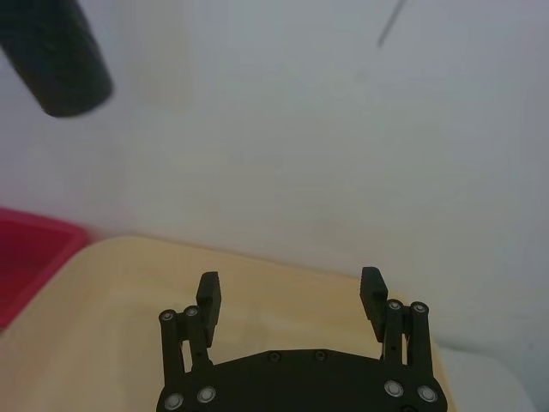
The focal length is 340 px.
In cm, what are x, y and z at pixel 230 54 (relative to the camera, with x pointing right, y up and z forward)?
(-3.4, 11.3, 25.1)

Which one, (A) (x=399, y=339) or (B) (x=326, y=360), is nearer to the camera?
(B) (x=326, y=360)

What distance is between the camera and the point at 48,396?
10.81 inches

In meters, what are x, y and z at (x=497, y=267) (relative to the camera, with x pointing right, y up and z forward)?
(0.205, -0.057, 0.310)

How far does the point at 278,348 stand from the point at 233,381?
0.263 metres

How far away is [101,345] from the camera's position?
12.68 inches

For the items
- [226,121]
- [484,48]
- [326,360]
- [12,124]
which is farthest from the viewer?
[12,124]

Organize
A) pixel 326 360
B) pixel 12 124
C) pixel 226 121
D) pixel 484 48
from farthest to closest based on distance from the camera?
pixel 12 124 > pixel 226 121 > pixel 484 48 > pixel 326 360

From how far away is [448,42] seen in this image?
22.3cm

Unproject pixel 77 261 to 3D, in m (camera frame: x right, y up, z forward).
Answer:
(-0.184, -0.051, 0.310)

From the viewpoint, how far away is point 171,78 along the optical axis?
26.9 cm

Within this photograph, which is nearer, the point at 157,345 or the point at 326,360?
the point at 326,360

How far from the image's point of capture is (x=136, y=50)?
0.261 m

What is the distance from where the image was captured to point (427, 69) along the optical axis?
234mm

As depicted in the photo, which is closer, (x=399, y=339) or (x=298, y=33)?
(x=399, y=339)

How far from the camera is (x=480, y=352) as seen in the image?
367 millimetres

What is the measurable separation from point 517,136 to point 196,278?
31.4 centimetres

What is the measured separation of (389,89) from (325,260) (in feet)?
0.571

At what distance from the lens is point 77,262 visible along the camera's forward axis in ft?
1.017

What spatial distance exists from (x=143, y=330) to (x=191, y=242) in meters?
0.101

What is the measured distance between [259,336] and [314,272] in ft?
0.299

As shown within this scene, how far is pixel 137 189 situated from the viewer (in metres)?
0.337

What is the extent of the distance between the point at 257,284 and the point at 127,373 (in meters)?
0.146
